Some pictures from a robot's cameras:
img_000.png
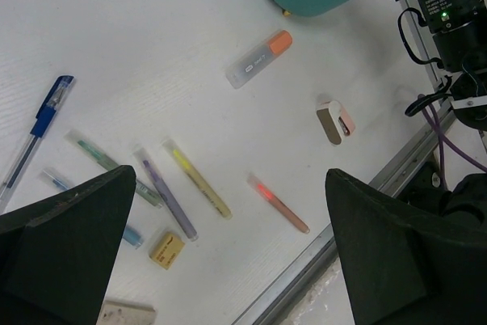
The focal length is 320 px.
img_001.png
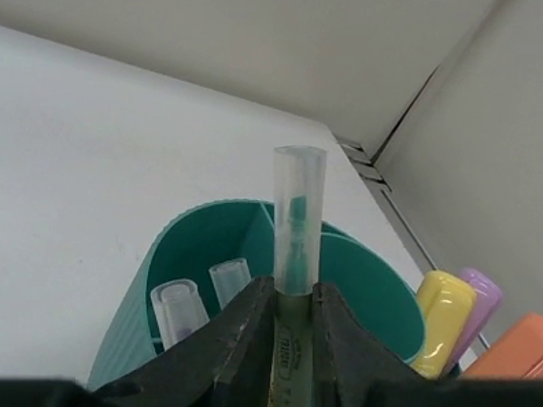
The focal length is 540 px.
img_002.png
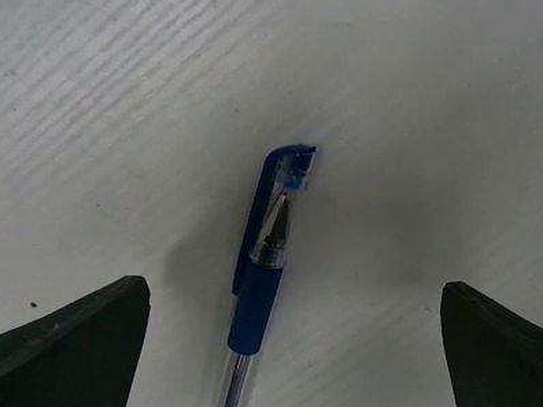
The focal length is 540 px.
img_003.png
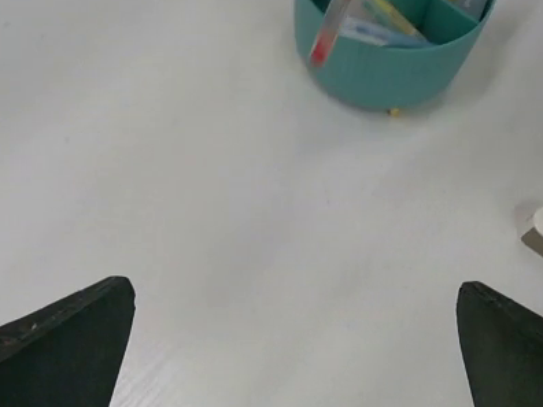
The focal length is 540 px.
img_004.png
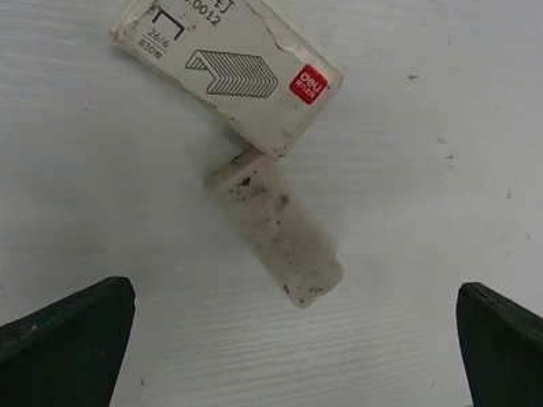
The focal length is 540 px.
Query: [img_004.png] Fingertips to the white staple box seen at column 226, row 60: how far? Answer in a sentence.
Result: The fingertips are 63mm from the white staple box seen at column 226, row 60.
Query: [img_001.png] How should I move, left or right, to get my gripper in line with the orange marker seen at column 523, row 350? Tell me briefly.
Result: Pretty sure it's right.
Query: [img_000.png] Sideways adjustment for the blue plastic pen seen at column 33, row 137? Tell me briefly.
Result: Approximately 184mm to the left.
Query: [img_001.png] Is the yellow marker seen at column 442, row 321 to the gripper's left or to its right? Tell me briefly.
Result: Right, no doubt.
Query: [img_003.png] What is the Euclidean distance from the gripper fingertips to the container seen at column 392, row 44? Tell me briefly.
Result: approx 260mm
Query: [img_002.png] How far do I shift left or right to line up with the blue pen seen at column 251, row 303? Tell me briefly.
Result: Roughly 12mm to the left.
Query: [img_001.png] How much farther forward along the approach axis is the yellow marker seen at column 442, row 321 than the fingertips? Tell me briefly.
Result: Roughly 27mm.
